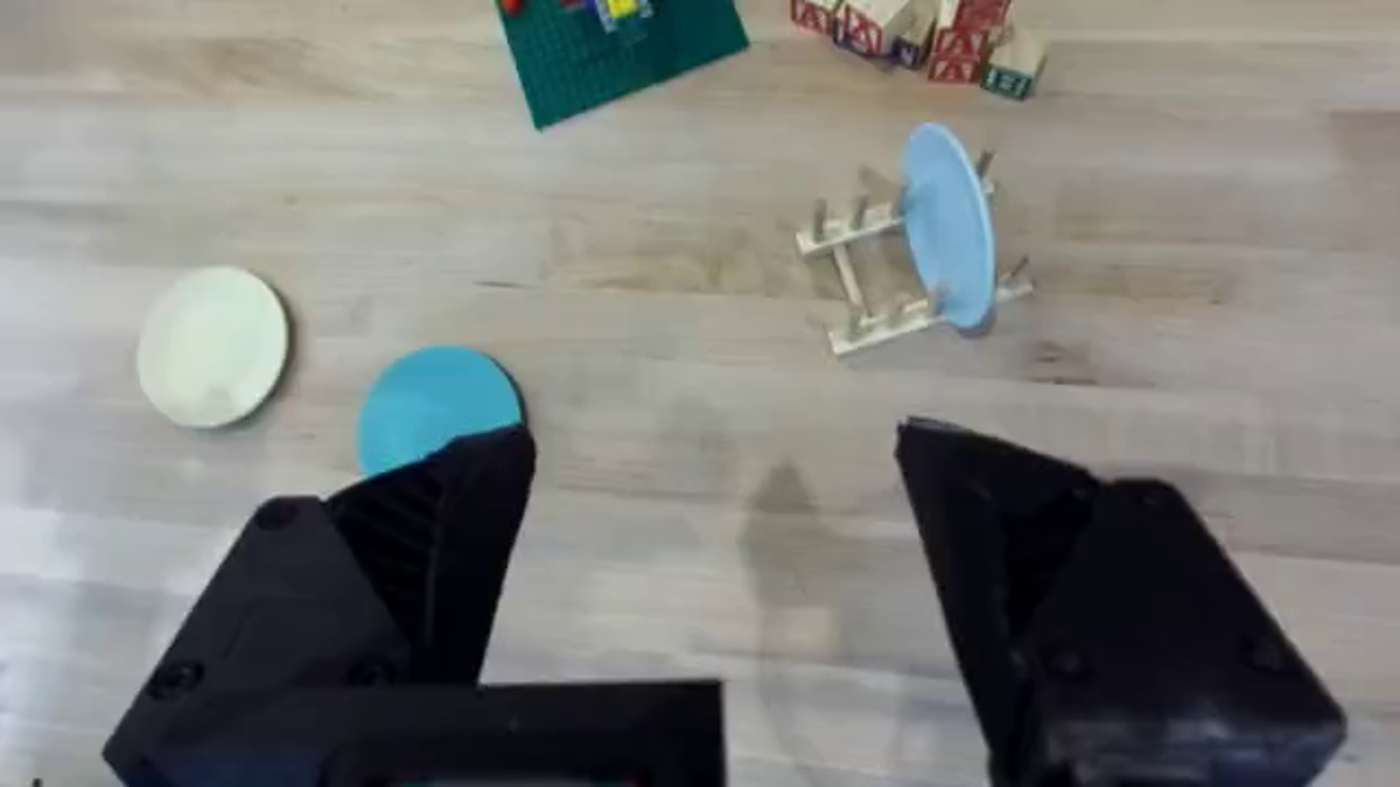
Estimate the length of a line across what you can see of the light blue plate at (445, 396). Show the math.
Physical size ~ 10.7 cm
Edge pixels: (359, 426), (503, 373)
Size in the image = sqrt((503 - 359)**2 + (426 - 373)**2) = 153 px
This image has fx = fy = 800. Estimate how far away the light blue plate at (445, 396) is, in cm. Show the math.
Distance = focal length * physical size / size in the image = 800 * 10.7 / 153 = 55.9 cm
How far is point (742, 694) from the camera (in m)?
0.486
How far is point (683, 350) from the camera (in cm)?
52.7
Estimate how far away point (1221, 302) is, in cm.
48.5
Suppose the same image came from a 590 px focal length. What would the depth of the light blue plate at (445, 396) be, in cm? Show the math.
Distance = focal length * physical size / size in the image = 590 * 10.7 / 153 = 41.3 cm
